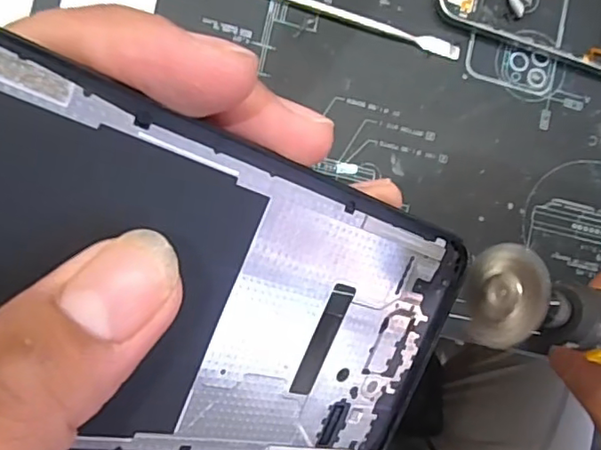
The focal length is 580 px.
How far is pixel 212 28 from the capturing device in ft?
0.92

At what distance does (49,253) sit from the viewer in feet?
0.35

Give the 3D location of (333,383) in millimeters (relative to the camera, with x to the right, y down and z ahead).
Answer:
(9, 42, 150)

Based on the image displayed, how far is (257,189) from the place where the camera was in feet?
0.41

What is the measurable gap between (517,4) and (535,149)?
7.0cm

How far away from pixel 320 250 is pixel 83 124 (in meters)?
0.06

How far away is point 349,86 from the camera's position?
0.28m

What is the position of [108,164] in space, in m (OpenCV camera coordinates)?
(-0.034, -0.010, 0.109)

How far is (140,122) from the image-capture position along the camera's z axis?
10.9cm

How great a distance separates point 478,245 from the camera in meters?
0.27

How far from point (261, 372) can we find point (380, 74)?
0.18m

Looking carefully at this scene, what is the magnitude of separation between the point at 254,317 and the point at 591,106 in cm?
23.2

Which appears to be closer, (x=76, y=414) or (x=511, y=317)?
(x=76, y=414)

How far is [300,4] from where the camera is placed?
0.924 ft

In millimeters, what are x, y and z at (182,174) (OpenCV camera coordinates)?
(-22, -9, 116)

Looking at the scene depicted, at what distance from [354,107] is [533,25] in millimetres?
100

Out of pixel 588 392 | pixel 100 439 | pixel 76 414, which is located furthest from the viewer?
pixel 588 392

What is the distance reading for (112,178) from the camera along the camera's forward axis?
0.11 m

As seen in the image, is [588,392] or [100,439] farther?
[588,392]

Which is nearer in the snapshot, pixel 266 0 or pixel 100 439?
pixel 100 439

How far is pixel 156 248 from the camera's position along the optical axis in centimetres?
10.8

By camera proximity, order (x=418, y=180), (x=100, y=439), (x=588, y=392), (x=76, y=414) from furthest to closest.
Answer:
1. (x=418, y=180)
2. (x=588, y=392)
3. (x=100, y=439)
4. (x=76, y=414)
